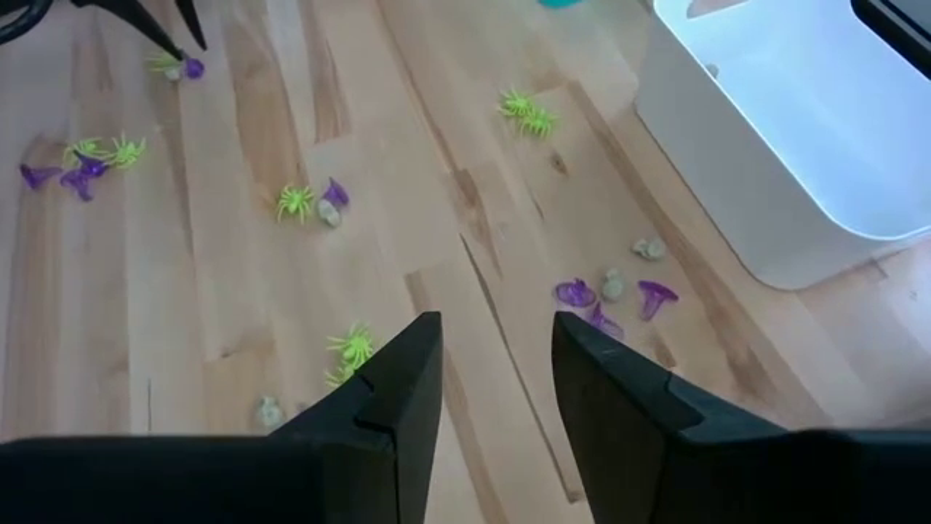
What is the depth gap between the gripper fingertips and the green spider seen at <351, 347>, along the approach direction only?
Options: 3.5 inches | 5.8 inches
5.8 inches
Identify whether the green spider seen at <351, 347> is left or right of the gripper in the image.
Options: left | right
left
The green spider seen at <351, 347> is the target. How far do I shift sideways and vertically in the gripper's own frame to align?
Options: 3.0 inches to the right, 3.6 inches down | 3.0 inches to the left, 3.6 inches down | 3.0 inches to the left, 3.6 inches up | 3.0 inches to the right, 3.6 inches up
3.0 inches to the left, 3.6 inches down
